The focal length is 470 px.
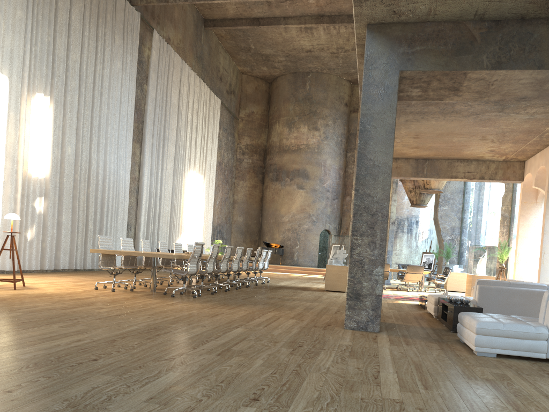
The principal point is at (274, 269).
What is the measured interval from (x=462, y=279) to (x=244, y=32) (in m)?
15.6

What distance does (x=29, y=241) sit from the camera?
11.6m

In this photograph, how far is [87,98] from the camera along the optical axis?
44.1 feet

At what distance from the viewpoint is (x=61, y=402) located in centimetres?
256

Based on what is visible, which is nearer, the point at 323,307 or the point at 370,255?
the point at 370,255

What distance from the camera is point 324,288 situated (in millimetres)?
13810

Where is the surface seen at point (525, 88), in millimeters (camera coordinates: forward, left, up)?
(6096, -3243, 2347)

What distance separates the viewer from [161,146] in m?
18.1

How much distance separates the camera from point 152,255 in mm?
8165

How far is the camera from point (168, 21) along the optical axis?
60.0 ft

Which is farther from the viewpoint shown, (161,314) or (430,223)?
(430,223)

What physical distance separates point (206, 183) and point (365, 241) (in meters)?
18.3

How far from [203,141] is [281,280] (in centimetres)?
930

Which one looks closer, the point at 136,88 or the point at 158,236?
the point at 136,88

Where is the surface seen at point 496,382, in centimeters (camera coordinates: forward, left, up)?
(371, -175, -89)

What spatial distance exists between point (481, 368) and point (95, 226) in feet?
41.3

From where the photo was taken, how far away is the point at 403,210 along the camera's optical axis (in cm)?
2624

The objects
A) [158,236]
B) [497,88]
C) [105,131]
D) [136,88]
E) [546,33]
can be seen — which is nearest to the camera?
[546,33]

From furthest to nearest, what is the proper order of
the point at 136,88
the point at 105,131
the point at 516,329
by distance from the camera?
the point at 136,88, the point at 105,131, the point at 516,329

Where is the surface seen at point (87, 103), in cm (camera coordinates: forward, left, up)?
(1347, 534, 474)

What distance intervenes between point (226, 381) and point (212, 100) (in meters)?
22.2

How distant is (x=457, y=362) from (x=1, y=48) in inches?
442

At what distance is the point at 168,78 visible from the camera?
18301 mm
